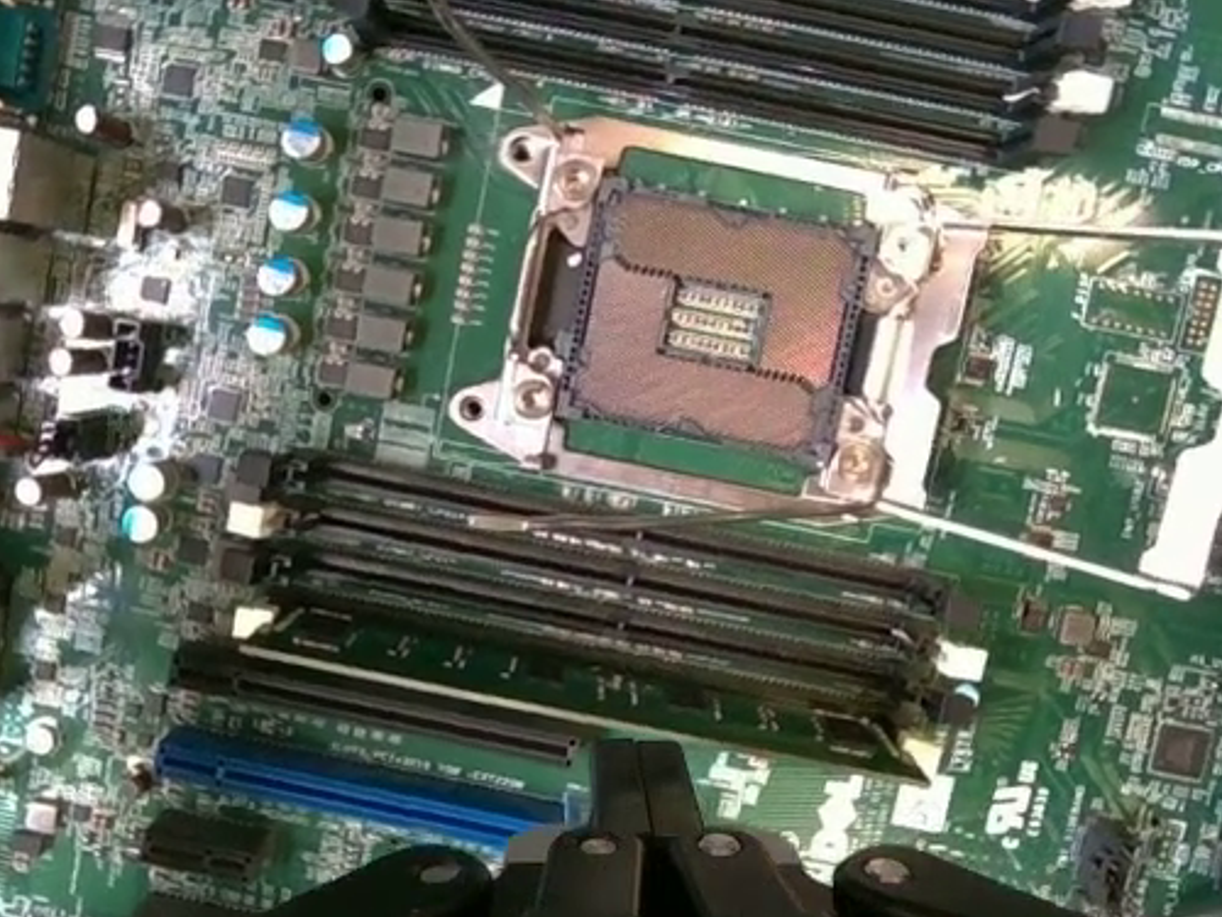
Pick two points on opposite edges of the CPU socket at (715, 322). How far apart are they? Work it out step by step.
True size ≈ 8.6 cm
Opposite edges: (519, 284), (929, 365)
Apparent size = √((929 − 519)² + (365 − 284)²) = 418 px
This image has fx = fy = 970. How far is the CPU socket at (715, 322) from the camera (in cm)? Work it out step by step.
Depth = focal length × true size ÷ apparent size = 970 × 8.6 ÷ 418 = 20.0 cm
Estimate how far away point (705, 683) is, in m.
0.211
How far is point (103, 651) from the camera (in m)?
0.218
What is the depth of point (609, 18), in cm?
20.0
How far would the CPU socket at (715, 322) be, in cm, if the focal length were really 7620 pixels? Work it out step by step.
Depth = focal length × true size ÷ apparent size = 7620 × 8.6 ÷ 418 = 156.8 cm
